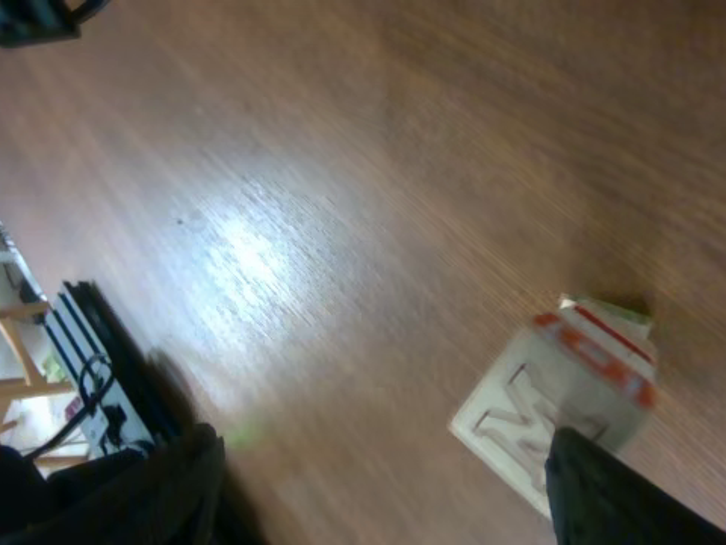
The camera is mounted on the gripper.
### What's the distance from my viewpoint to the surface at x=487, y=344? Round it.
26 cm.

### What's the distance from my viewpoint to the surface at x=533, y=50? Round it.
24 cm.

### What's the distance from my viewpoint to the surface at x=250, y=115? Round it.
34 cm.

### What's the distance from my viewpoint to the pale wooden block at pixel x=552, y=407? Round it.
10 cm.

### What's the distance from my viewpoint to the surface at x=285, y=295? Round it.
33 cm.

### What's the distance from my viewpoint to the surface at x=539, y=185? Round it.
24 cm.

